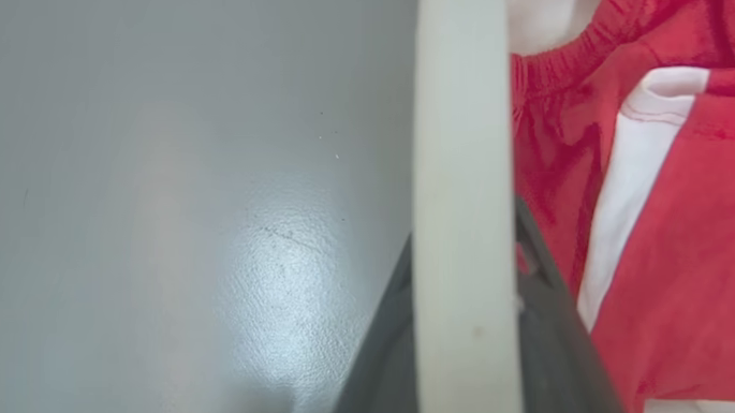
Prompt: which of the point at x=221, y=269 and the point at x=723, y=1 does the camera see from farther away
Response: Of the point at x=221, y=269 and the point at x=723, y=1, the more distant from the viewpoint is the point at x=221, y=269.

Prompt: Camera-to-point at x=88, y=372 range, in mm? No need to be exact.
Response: The point at x=88, y=372 sits 413 mm from the camera.

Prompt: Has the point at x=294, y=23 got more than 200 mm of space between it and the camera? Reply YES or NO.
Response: YES

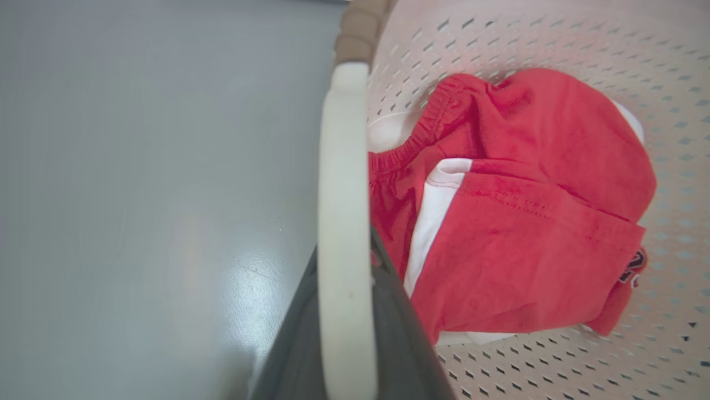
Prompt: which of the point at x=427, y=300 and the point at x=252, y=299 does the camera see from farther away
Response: Of the point at x=427, y=300 and the point at x=252, y=299, the more distant from the viewpoint is the point at x=252, y=299.

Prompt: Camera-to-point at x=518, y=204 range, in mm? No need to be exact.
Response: The point at x=518, y=204 sits 152 mm from the camera.

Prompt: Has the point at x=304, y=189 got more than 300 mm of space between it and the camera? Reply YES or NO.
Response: YES

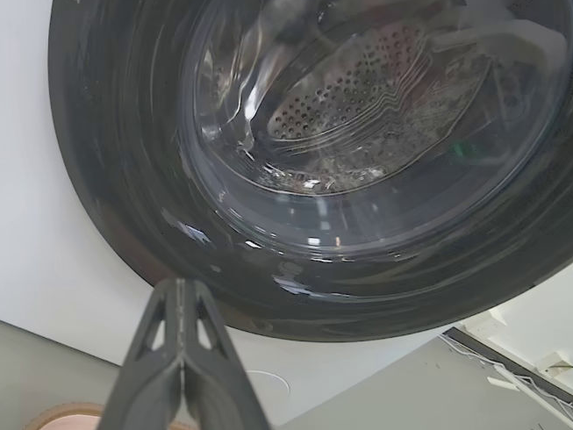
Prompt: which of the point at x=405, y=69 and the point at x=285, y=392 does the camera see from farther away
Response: Of the point at x=405, y=69 and the point at x=285, y=392, the more distant from the viewpoint is the point at x=285, y=392.

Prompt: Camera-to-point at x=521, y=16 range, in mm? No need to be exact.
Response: The point at x=521, y=16 sits 347 mm from the camera.

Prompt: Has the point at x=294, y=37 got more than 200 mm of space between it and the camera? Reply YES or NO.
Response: YES

